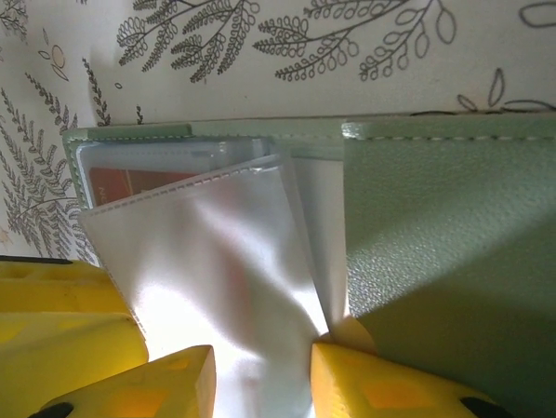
If the sleeved red credit card located at x=112, y=185 were pushed to the right in the image, would it end up nearer the photo's centre?
Answer: yes
Looking from the camera, on which side of the sleeved red credit card located at x=112, y=185 would you fail to find the wallet located at x=429, y=211, right or left?
Answer: left
First claim: the wallet located at x=429, y=211 is not nearer the camera than the sleeved red credit card located at x=112, y=185. Second claim: the sleeved red credit card located at x=112, y=185 is not nearer the camera than the wallet located at x=429, y=211. Which is accurate, the first claim or the second claim?
Answer: the second claim
